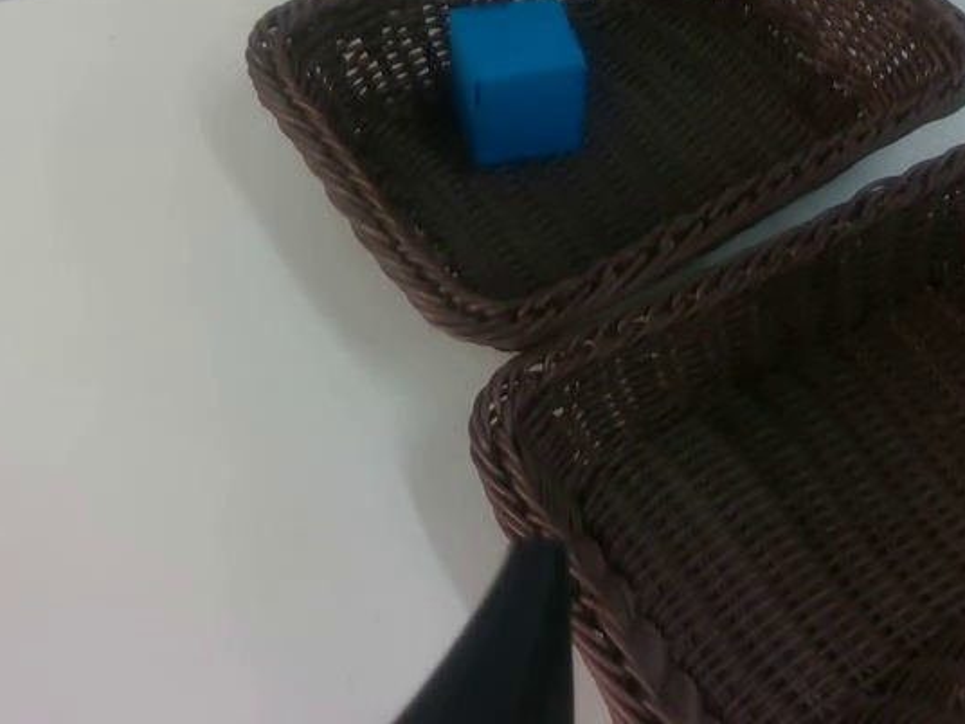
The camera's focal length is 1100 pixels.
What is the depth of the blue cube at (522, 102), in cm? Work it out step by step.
Real size ≈ 6.8 cm
Edges: (510, 4), (530, 159)
Size in the image = √((530 − 510)² + (159 − 4)²) = 156 px
Depth = focal length × real size ÷ size in the image = 1100 × 6.8 ÷ 156 = 47.9 cm
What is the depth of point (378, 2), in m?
0.487
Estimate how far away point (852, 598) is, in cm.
41.9
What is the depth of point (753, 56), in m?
0.557
